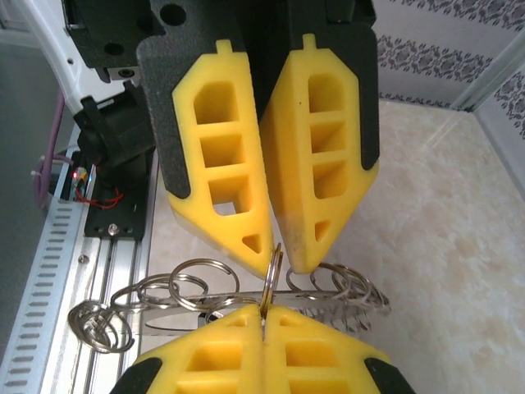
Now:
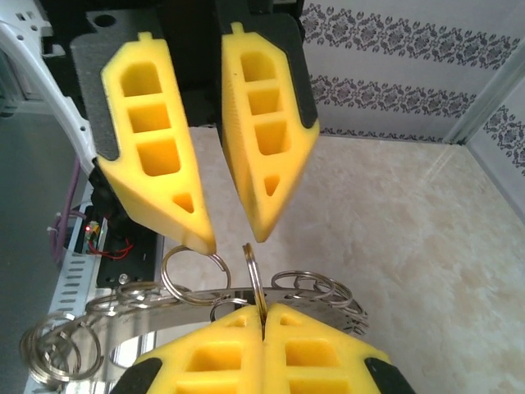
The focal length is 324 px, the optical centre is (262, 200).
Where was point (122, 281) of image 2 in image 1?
[111, 232]
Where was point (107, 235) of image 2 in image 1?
[96, 183]
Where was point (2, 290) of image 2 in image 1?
out of view
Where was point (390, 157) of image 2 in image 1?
[395, 119]
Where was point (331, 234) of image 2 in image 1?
hidden
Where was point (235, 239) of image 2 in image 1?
hidden
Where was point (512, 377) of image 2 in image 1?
[492, 342]
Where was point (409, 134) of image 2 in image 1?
[417, 97]
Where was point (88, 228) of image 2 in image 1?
[75, 175]
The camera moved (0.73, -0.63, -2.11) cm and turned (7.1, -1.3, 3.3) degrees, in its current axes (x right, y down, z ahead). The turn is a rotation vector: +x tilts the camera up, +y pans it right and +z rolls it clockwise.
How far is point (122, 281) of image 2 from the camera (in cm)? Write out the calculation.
In image 1: (111, 232)
Lens distortion: small
Without the rotation = (111, 232) rotated by (-7.1, 1.3, -3.3) degrees = (120, 281)
Shift in x = 120 - 122 = -2 px, too small to triangulate
Depth by eye ≈ 42.4 cm
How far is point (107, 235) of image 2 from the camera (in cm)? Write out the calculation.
In image 1: (96, 183)
Lens distortion: small
Without the rotation = (96, 183) rotated by (-7.1, 1.3, -3.3) degrees = (105, 232)
Shift in y = 232 - 235 = -3 px, too small to triangulate
Depth by eye ≈ 45.9 cm
